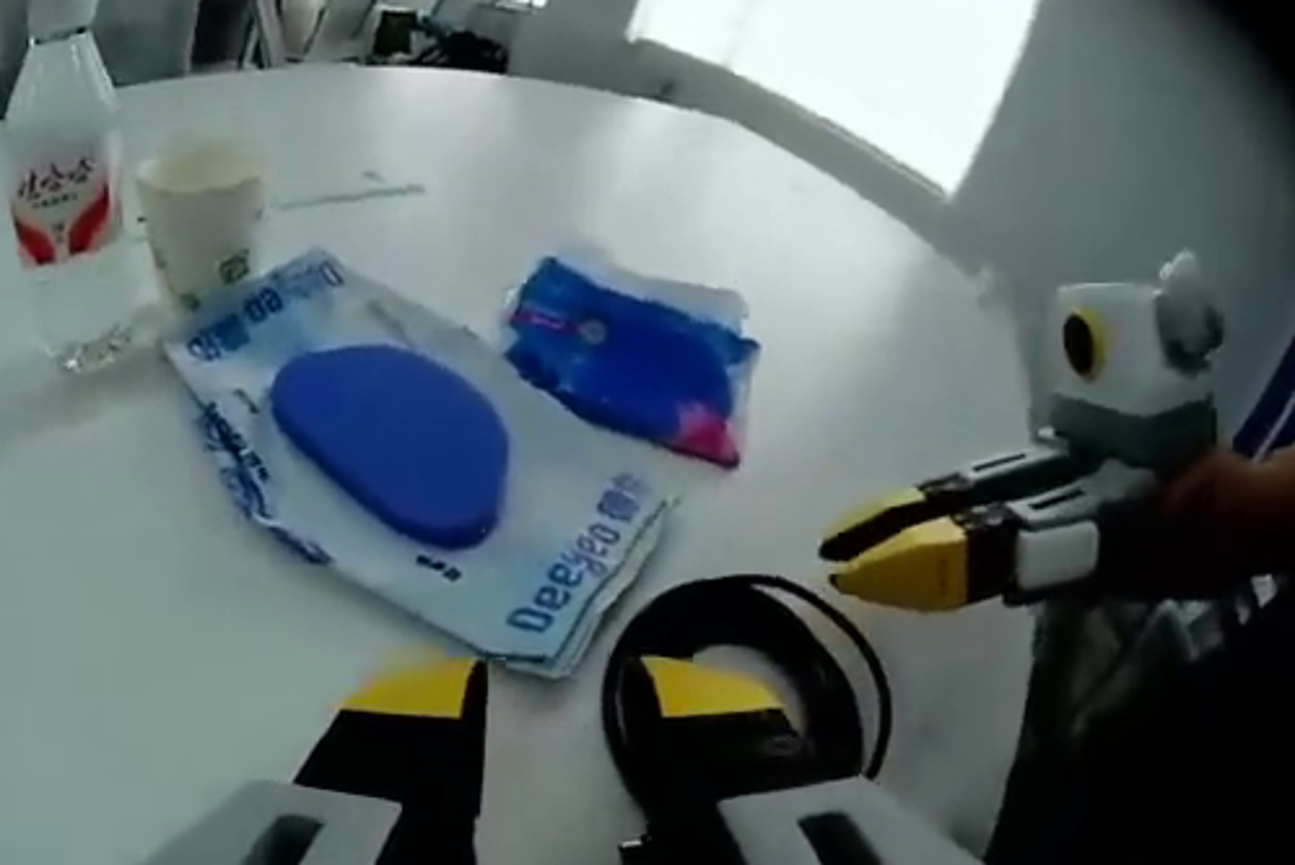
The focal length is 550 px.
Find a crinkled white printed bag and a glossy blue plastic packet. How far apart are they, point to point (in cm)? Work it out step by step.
Crinkled white printed bag: pixel (429, 484), depth ≈ 19.5 cm
Glossy blue plastic packet: pixel (634, 354), depth ≈ 28.3 cm
Offset across the image ≈ 9.9 cm
Depth offset = 28.3 - 19.5 = 8.8 cm
Total distance = √(offset across the image² + depth offset²) = √(9.9² + 8.8²) = 13.2 cm
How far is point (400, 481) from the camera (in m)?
0.192
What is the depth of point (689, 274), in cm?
40.7
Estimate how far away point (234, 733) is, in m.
0.117
